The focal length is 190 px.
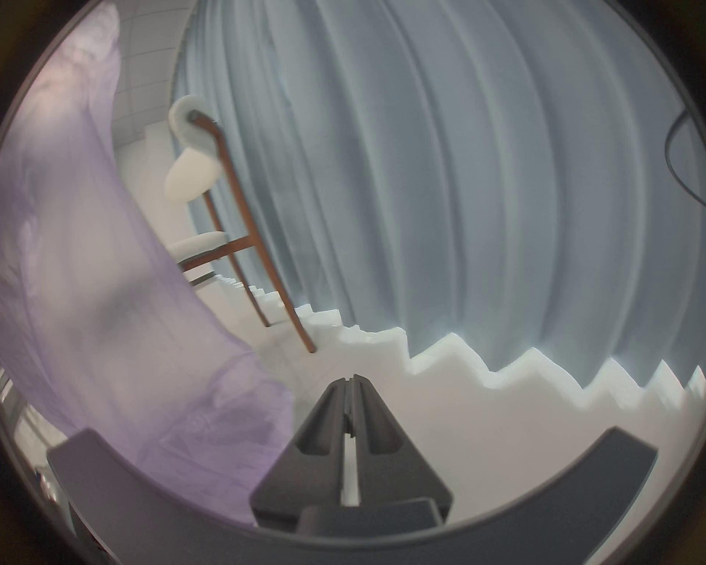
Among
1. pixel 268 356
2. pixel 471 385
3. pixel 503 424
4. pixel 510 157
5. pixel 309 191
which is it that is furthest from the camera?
pixel 268 356

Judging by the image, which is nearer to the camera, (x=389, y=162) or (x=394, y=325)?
(x=389, y=162)

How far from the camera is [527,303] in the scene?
0.794 ft

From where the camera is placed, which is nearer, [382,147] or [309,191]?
[382,147]

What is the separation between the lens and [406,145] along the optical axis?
0.890ft

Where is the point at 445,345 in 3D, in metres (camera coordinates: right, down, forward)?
(0.242, 0.164, 0.451)

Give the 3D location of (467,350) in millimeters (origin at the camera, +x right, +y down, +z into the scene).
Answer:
(287, 169, 414)

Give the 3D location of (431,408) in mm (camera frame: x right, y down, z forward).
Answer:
(159, 250, 319)

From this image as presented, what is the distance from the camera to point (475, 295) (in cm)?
36.9

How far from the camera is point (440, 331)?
1.379ft

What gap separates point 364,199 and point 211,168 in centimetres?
41.4

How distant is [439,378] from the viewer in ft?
1.231

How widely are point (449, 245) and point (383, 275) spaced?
18.7cm

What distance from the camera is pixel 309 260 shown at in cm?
65.9

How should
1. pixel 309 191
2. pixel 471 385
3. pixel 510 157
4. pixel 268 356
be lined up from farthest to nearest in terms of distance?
pixel 268 356
pixel 309 191
pixel 471 385
pixel 510 157

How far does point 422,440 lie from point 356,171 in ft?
1.821

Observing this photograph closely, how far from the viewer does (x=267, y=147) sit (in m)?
0.504

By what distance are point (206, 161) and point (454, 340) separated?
77.9 cm

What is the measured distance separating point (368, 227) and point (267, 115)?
0.496 m

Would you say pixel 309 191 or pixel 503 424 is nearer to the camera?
pixel 503 424

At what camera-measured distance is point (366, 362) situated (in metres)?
0.492

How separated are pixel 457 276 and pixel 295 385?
1.623 feet

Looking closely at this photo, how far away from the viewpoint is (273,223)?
0.656 meters
